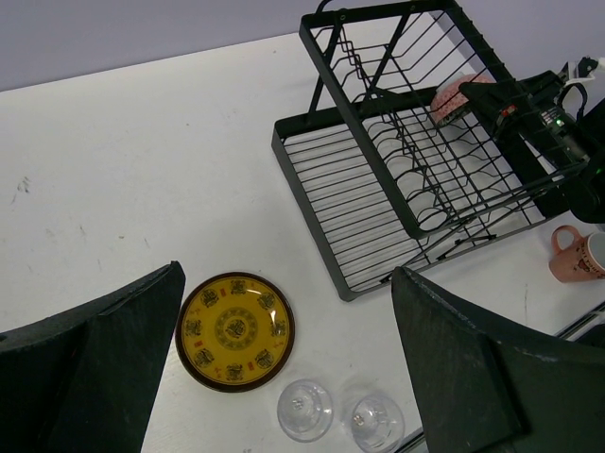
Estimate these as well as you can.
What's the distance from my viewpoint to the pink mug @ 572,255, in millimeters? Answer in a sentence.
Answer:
Relative to the camera, the pink mug @ 572,255 sits at a depth of 569 millimeters.
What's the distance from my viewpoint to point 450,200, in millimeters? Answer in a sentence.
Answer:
Relative to the camera, point 450,200 sits at a depth of 606 millimeters.
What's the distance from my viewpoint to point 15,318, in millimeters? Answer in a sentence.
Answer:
Relative to the camera, point 15,318 sits at a depth of 449 millimeters.
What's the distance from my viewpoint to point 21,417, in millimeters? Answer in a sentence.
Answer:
Relative to the camera, point 21,417 sits at a depth of 67 millimeters.
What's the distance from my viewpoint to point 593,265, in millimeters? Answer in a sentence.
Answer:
Relative to the camera, point 593,265 sits at a depth of 539 millimeters.
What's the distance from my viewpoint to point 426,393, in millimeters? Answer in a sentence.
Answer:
Relative to the camera, point 426,393 sits at a depth of 110 millimeters.
